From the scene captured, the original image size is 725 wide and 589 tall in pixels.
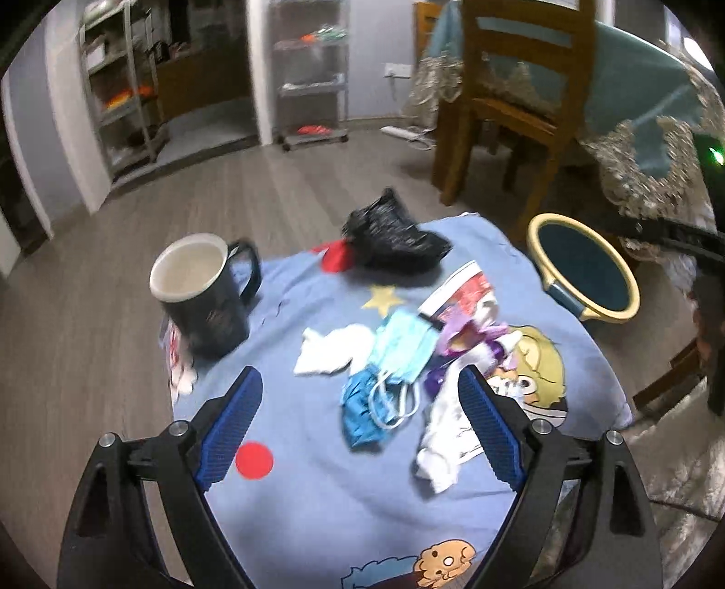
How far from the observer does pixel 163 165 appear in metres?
1.29

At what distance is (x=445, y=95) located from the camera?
0.72 meters

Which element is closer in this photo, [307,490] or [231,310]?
[307,490]

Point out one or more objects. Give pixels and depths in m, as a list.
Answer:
- black mug (204, 291): 0.208 m
- black plastic bag (396, 238): 0.344 m
- blue cartoon cloth (318, 479): 0.210 m
- wooden chair (515, 107): 0.557 m
- yellow-rimmed dark bin (586, 277): 0.488 m

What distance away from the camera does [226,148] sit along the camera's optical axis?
1.35m

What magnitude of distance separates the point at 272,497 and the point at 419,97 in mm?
1043

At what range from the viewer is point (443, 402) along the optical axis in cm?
23.3

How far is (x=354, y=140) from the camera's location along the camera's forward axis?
1335mm

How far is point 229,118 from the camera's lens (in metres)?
1.85

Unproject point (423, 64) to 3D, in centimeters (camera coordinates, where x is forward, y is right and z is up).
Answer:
(68.1, 20.3, 75.6)

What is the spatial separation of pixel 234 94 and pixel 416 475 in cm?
339.8

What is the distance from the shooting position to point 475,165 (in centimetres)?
121.0

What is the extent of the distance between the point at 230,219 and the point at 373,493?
910mm

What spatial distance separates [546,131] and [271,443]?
795 millimetres

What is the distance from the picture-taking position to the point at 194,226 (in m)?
0.84

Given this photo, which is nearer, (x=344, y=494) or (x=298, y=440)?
(x=344, y=494)

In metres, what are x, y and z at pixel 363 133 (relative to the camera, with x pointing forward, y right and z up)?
(1.416, 0.007, 0.910)

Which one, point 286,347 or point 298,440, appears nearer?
point 298,440
